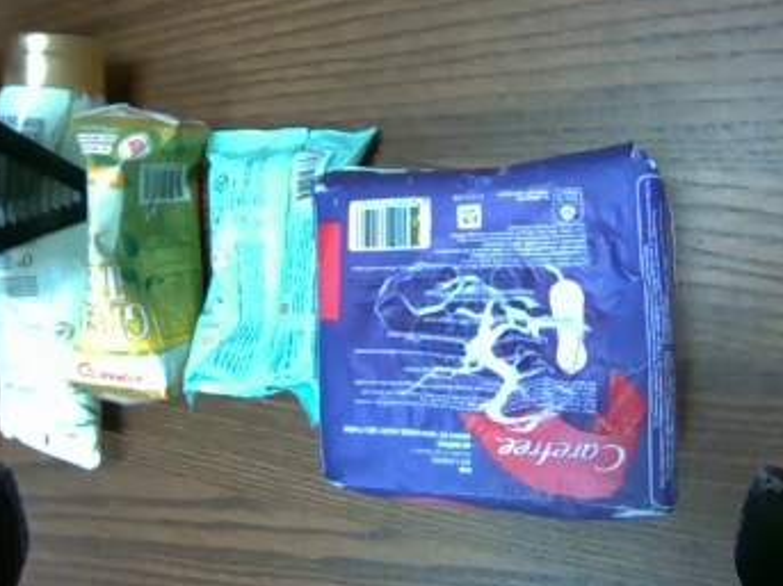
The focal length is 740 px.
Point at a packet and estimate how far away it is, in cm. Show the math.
Position in the image: (254, 350)
Edge pixels: (243, 395), (293, 129)
Apparent span = √((293 - 243)² + (395 - 129)²) = 271 px
Physical span ≈ 12.2 cm
Distance = focal length × physical span / apparent span = 740 × 12.2 / 271 = 33.3 cm
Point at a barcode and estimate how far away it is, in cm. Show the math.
Position in the image: (386, 220)
Edge pixels: (350, 224), (430, 224)
Apparent span = 430 - 350 = 80 px
Physical span ≈ 3.1 cm
Distance = focal length × physical span / apparent span = 740 × 3.1 / 80 = 28.7 cm
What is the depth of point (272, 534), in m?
0.347
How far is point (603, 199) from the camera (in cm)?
24.8
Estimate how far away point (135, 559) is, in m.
0.376
